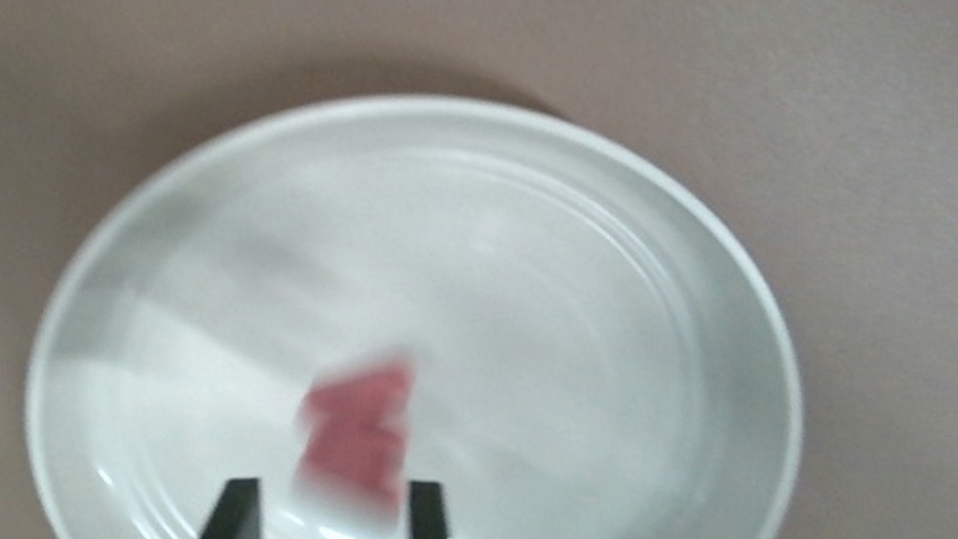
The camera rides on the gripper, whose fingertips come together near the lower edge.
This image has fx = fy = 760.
The forward offset of the plate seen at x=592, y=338 from the gripper's fingertips along the approach axis is 4.3 cm.
I need to move sideways to line up with the plate, and the move is 6.6 cm right.
To line the gripper up with the plate in its own frame, it must move 3.2 cm up.
